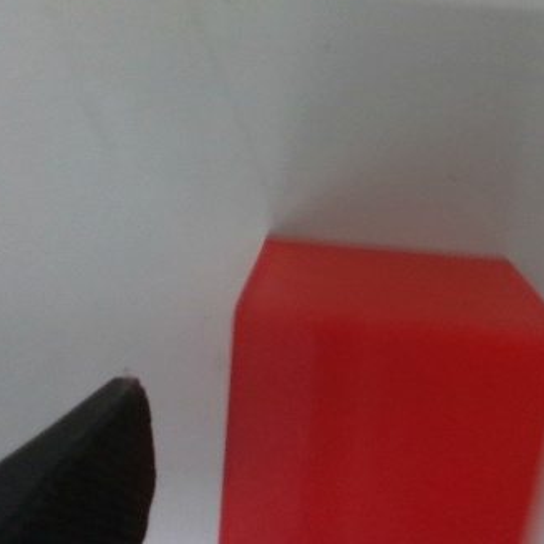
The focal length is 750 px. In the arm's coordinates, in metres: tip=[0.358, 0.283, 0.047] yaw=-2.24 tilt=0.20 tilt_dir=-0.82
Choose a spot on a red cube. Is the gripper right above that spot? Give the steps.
Red cube: at (397, 387)
Going straight down, the gripper lands at: (372, 451)
Offset right in the image ≈ 0.004 m
Offset up in the image ≈ 0.012 m
Image right, in the arm's axes = (cos(yaw), sin(yaw)) = (cos(-2.24), sin(-2.24)) = (-0.620, -0.784)
Image up, in the arm's axes = (-sin(yaw), cos(yaw)) = (0.784, -0.620)
Move = offset right * image right + offset up * image up = 0.004 * (-0.620, -0.784) + 0.012 * (0.784, -0.620) = (0.007, -0.011) m
Goal = tip + move = (0.358, 0.283) + (0.007, -0.011) = (0.365, 0.272) m
Length of the move = sqrt(0.007^2 + (-0.011)^2) = 0.013 m
Lined up (within 0.02 m)? 0.013 < 0.02, so yes
